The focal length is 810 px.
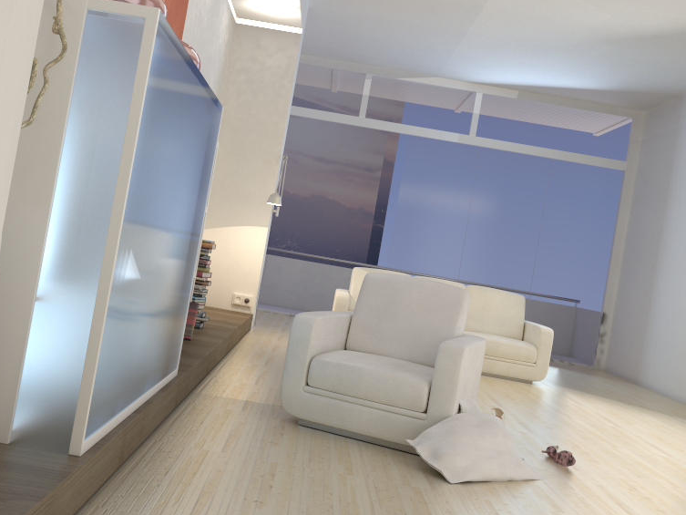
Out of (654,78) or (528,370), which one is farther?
(654,78)

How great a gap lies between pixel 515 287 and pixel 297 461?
8.13m

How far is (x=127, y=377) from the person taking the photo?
2.93m

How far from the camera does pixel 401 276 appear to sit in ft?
15.7

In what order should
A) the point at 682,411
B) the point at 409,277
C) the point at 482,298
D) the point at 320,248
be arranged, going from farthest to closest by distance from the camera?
the point at 320,248
the point at 482,298
the point at 682,411
the point at 409,277

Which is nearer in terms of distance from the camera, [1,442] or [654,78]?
[1,442]

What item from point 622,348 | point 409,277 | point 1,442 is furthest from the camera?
point 622,348

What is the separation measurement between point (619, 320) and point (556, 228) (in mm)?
1466

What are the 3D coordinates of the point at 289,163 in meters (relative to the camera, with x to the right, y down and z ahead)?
(-1.10, -1.93, 16.51)

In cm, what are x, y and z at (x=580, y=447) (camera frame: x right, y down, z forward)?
(146, 116, 508)

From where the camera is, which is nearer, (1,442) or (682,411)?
(1,442)

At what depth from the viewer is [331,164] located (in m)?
17.2

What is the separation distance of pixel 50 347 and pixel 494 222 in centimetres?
927

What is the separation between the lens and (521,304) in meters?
8.66

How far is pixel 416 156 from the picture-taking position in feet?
36.6

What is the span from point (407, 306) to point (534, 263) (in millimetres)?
6901

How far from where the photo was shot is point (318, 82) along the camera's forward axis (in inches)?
484

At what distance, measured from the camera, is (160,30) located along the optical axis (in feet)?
8.27

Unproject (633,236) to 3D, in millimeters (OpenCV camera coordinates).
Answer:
(3853, -282, 10906)

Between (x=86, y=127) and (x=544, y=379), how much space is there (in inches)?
278

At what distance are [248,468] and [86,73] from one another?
5.52 ft

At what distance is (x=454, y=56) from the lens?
9.96m

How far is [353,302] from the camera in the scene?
852cm
